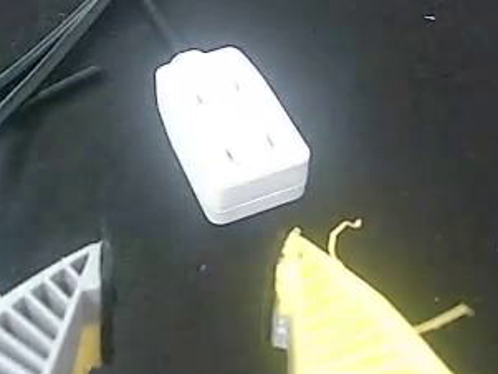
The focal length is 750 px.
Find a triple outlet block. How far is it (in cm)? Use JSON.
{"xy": [232, 133], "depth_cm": 20.5}
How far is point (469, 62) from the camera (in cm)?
25.2
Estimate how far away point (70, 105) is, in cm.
23.8
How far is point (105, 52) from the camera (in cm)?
25.2
